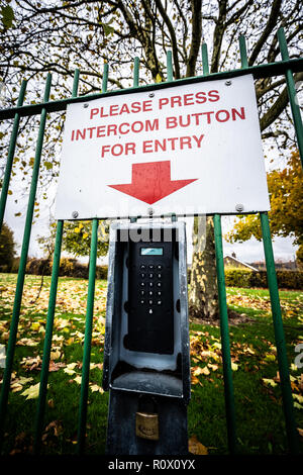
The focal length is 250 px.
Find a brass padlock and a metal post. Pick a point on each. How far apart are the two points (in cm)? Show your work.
Brass padlock: pixel (146, 425), depth ~ 60.6 cm
Metal post: pixel (48, 323), depth ~ 67.1 cm
Difference across the image ~ 35.3 cm
Depth difference = 67.1 - 60.6 = 6.5 cm
Distance = sqrt(difference across the image**2 + depth difference**2) = sqrt(35.3**2 + 6.5**2) = 35.9 cm
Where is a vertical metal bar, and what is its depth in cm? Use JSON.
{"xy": [89, 320], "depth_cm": 65.4}
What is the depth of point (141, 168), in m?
0.71
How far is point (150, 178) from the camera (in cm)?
70.3
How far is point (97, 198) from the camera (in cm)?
73.1
